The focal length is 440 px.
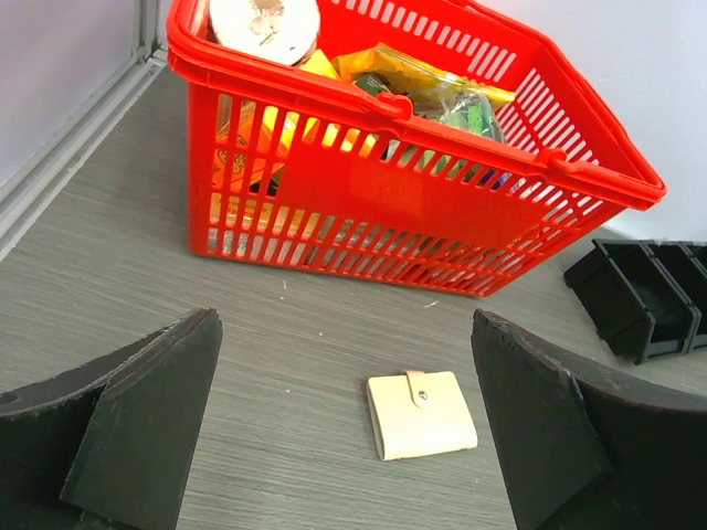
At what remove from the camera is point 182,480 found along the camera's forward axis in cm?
11.7

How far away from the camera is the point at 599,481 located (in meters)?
0.074

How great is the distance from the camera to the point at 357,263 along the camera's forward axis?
463 mm

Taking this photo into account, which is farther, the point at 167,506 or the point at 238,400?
the point at 238,400

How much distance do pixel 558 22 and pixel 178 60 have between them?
589 millimetres

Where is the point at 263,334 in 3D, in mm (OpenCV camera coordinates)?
(-88, 65, 421)

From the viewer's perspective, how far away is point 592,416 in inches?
2.99

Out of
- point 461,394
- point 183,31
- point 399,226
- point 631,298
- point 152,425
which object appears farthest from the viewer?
point 631,298

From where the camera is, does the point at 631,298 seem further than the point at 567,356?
Yes

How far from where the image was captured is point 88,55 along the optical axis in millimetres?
503

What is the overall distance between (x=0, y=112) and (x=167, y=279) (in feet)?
0.696

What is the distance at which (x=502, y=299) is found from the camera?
0.590 metres

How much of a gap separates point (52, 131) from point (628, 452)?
0.576 metres

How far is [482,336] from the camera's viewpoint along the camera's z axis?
0.139 metres

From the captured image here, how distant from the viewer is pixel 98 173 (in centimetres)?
45.8

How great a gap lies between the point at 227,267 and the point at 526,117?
426 millimetres

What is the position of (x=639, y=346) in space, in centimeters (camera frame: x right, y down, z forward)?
(38.4, 10.6, 58.0)

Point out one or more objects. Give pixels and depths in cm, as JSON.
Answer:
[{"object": "card holder", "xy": [420, 414], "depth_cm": 41.2}, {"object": "red basket", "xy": [387, 105], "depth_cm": 28.2}]
